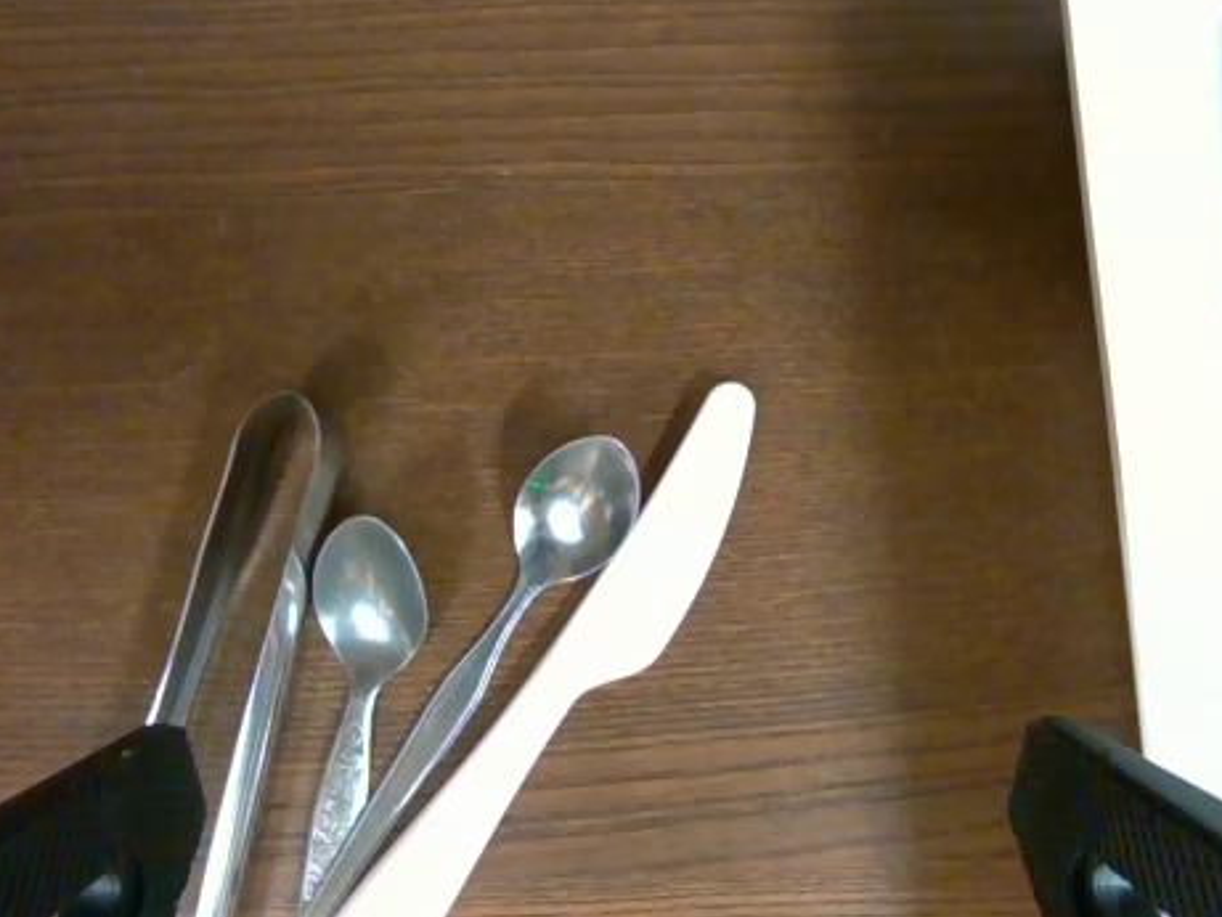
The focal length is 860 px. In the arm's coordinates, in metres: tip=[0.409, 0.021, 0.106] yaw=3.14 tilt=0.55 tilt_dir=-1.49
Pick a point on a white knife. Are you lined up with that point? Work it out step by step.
White knife: pixel (618, 632)
Spot straight below the gripper: (628, 648)
Offset right in the image ≈ -0.003 m
Offset up in the image ≈ 0.004 m
Image right, in the arm's axes = (cos(yaw), sin(yaw)) = (cos(3.14), sin(3.14)) = (-1.000, 0.002)
Image up, in the arm's axes = (-sin(yaw), cos(yaw)) = (-0.002, -1.000)
Move = offset right × image right + offset up × image up = -0.003 × (-1.000, 0.002) + 0.004 × (-0.002, -1.000) = (0.003, -0.004) m
Target = tip + move = (0.409, 0.021) + (0.003, -0.004) = (0.412, 0.017) m
Distance to move = √(0.003² + (-0.004)²) = 0.005 m
Lined up (within 0.02 m)? 0.005 < 0.02, so yes
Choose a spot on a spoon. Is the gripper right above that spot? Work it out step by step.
Spoon: pixel (364, 584)
Spot straight below the gripper: (628, 648)
Offset right in the image ≈ -0.060 m
Offset up in the image ≈ 0.016 m
Image right, in the arm's axes = (cos(yaw), sin(yaw)) = (cos(3.14), sin(3.14)) = (-1.000, 0.002)
Image up, in the arm's axes = (-sin(yaw), cos(yaw)) = (-0.002, -1.000)
Move = offset right × image right + offset up × image up = -0.060 × (-1.000, 0.002) + 0.016 × (-0.002, -1.000) = (0.060, -0.016) m
Target = tip + move = (0.409, 0.021) + (0.060, -0.016) = (0.469, 0.005) m
Distance to move = √(0.060² + (-0.016)²) = 0.062 m
Lined up (within 0.02 m)? 0.062 ≥ 0.02, so no
